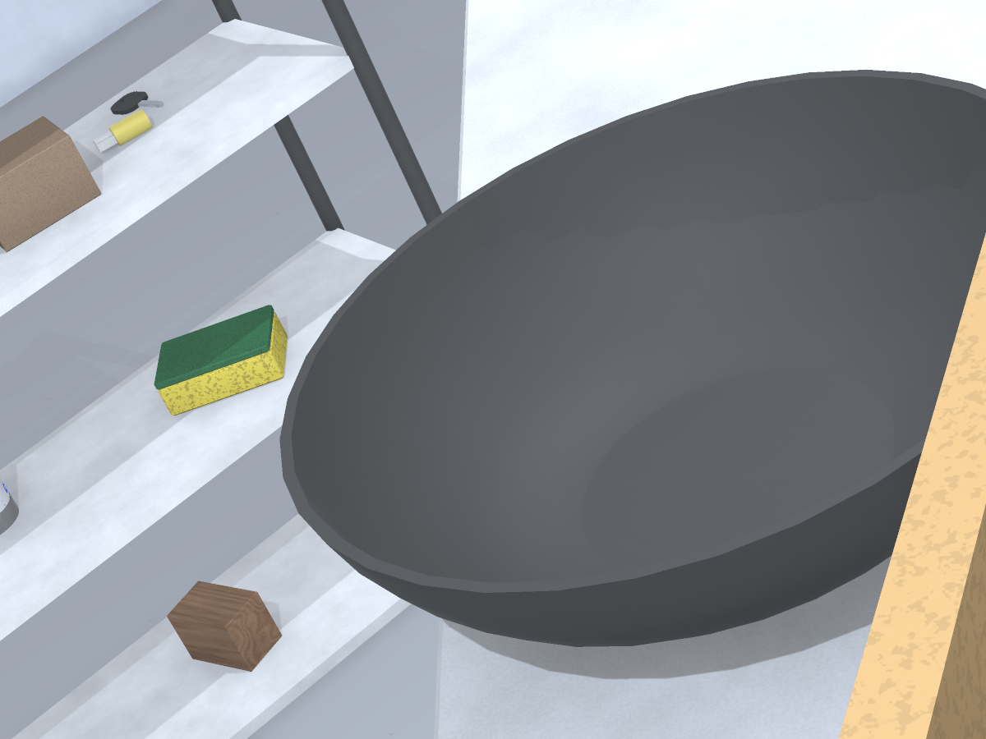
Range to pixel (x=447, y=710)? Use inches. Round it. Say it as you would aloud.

twenty-one inches

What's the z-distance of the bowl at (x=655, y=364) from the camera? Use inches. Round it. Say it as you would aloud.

twenty-four inches

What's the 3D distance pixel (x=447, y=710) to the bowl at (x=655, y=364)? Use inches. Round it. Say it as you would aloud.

five inches

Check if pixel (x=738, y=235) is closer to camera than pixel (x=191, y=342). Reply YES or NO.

YES

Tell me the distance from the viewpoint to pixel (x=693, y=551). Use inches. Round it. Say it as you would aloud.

twenty-one inches

